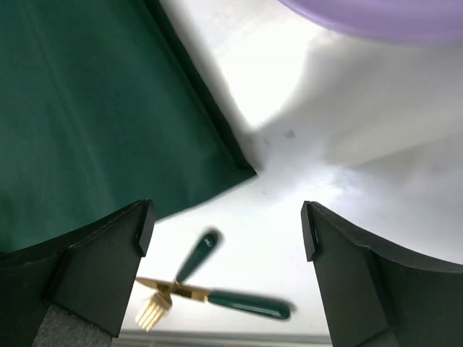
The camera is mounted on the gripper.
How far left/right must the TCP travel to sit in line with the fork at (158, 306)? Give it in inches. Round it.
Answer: 3 inches left.
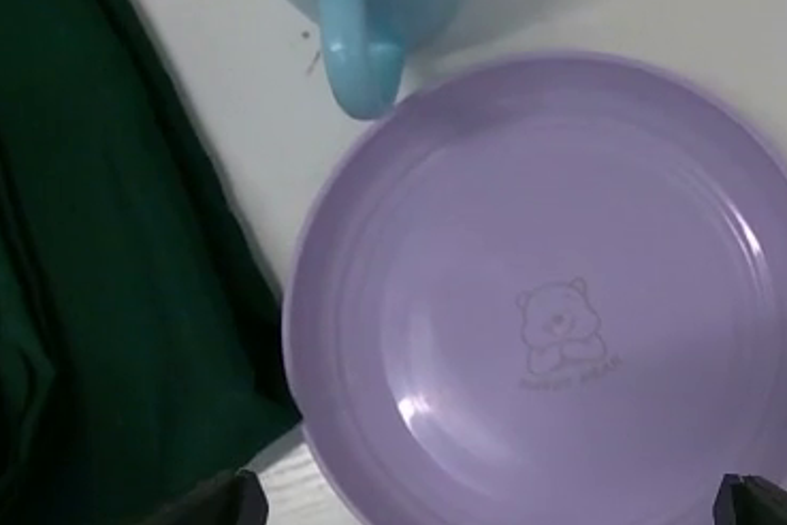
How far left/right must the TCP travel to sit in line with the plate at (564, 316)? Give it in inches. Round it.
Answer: 1 inch right.
